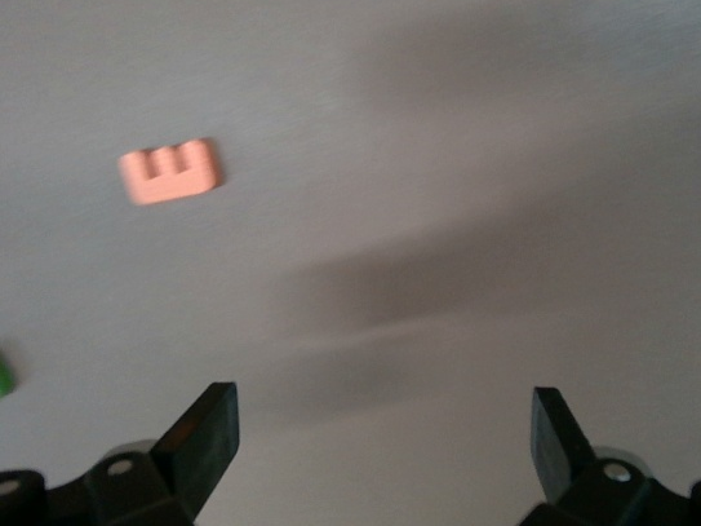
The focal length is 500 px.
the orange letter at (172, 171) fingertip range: 12 cm.
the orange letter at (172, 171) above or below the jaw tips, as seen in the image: Above.
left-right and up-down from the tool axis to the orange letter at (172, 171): Left: 8 cm / up: 8 cm.
